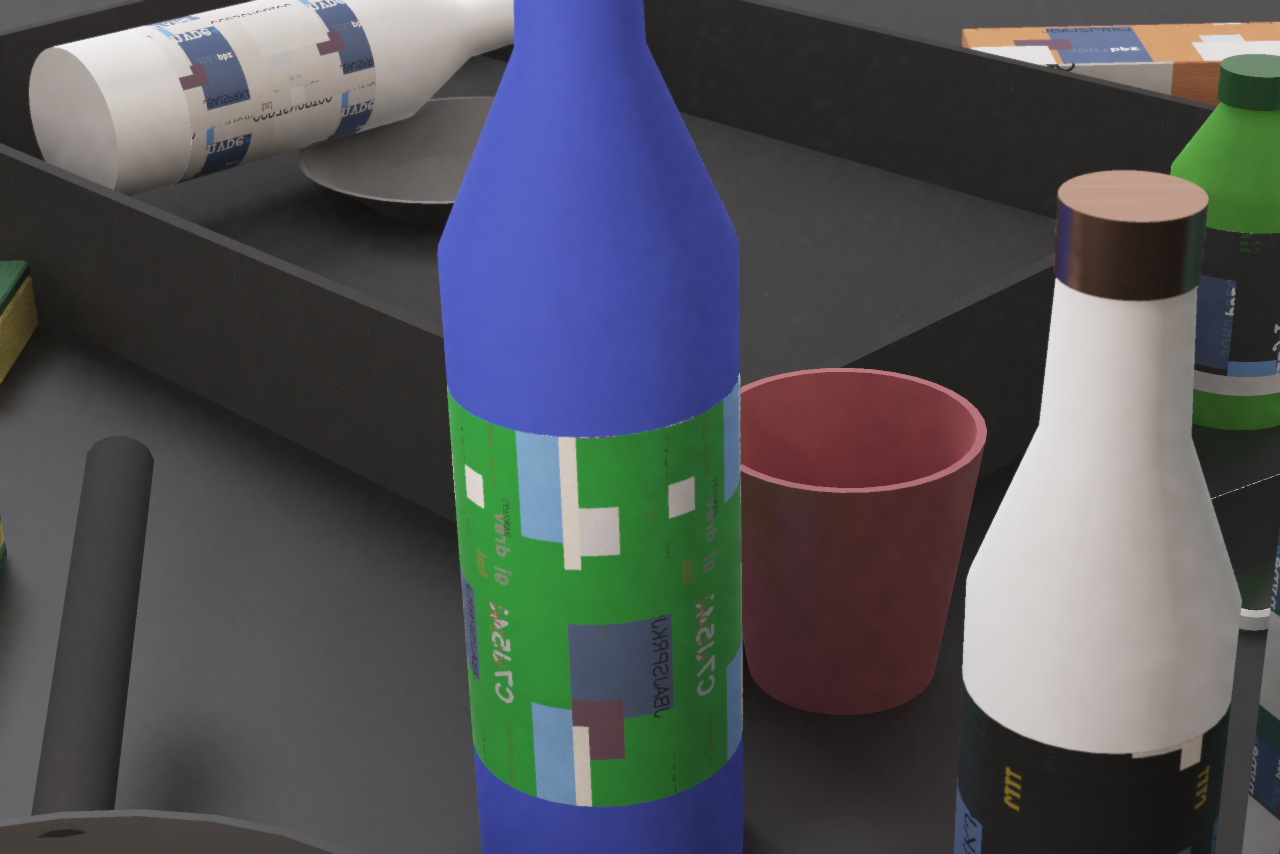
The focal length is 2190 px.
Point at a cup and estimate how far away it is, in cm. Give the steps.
Pixel: (851, 551)
Edge pixels: (863, 369), (863, 713)
Size in pixels = 713 - 369 = 344 px
Physical size ≈ 11.2 cm
Distance = focal length * physical size / size in pixels = 2190 * 11.2 / 344 = 71.3 cm
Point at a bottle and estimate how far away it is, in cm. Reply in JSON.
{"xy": [1105, 561], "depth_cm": 45.8}
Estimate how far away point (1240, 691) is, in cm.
69.6
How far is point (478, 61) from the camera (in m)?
1.324
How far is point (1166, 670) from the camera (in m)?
0.462
